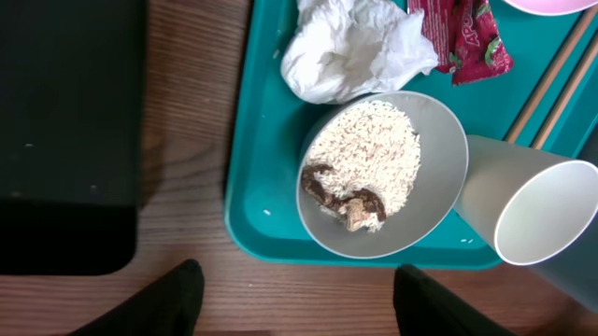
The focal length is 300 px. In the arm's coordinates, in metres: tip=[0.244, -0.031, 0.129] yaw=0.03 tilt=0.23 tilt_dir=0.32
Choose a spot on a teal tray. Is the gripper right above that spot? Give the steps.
Teal tray: pixel (277, 117)
Spot straight below the gripper: (257, 145)
Offset right in the image ≈ 0.015 m
Offset up in the image ≈ 0.021 m
Image right, in the arm's axes = (cos(yaw), sin(yaw)) = (cos(0.03), sin(0.03)) = (1.000, 0.030)
Image up, in the arm's axes = (-sin(yaw), cos(yaw)) = (-0.030, 1.000)
Move = offset right × image right + offset up × image up = 0.015 × (1.000, 0.030) + 0.021 × (-0.030, 1.000) = (0.014, 0.021) m
Goal = tip + move = (0.244, -0.031) + (0.014, 0.021) = (0.258, -0.010) m
Length of the move = √(0.014² + 0.021²) = 0.025 m
Lined up (within 0.02 m)? 0.025 ≥ 0.02, so no
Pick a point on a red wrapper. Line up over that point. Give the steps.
Red wrapper: pixel (460, 28)
Spot straight below the gripper: (257, 145)
Offset right in the image ≈ 0.119 m
Offset up in the image ≈ 0.077 m
Image right, in the arm's axes = (cos(yaw), sin(yaw)) = (cos(0.03), sin(0.03)) = (1.000, 0.030)
Image up, in the arm's axes = (-sin(yaw), cos(yaw)) = (-0.030, 1.000)
Move = offset right × image right + offset up × image up = 0.119 × (1.000, 0.030) + 0.077 × (-0.030, 1.000) = (0.117, 0.081) m
Goal = tip + move = (0.244, -0.031) + (0.117, 0.081) = (0.361, 0.050) m
Length of the move = √(0.117² + 0.081²) = 0.142 m
Lined up to begin with (within 0.02 m)? 0.142 ≥ 0.02, so no
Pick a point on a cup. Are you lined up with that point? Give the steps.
Cup: pixel (526, 203)
Spot straight below the gripper: (257, 145)
Offset right in the image ≈ 0.194 m
Offset up in the image ≈ -0.041 m
Image right, in the arm's axes = (cos(yaw), sin(yaw)) = (cos(0.03), sin(0.03)) = (1.000, 0.030)
Image up, in the arm's axes = (-sin(yaw), cos(yaw)) = (-0.030, 1.000)
Move = offset right × image right + offset up × image up = 0.194 × (1.000, 0.030) + (-0.041) × (-0.030, 1.000) = (0.195, -0.035) m
Goal = tip + move = (0.244, -0.031) + (0.195, -0.035) = (0.439, -0.066) m
Length of the move = √(0.195² + (-0.035)²) = 0.198 m
Lined up (within 0.02 m)? 0.198 ≥ 0.02, so no
